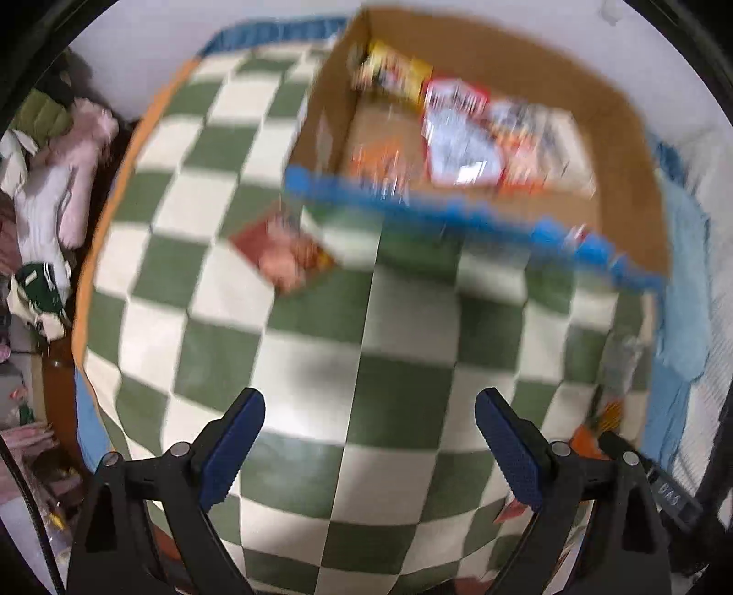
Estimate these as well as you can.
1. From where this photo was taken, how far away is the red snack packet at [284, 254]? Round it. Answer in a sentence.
It's roughly 23 cm from the lens.
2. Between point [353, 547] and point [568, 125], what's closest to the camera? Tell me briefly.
Should be point [353, 547].
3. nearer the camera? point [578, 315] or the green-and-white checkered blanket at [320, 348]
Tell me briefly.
Looks like the green-and-white checkered blanket at [320, 348].
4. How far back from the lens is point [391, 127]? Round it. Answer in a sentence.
It's roughly 25 cm from the lens.
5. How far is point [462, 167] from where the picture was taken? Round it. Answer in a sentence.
The camera is 23 cm from point [462, 167].
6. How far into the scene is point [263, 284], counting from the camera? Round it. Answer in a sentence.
The depth is 22 cm.
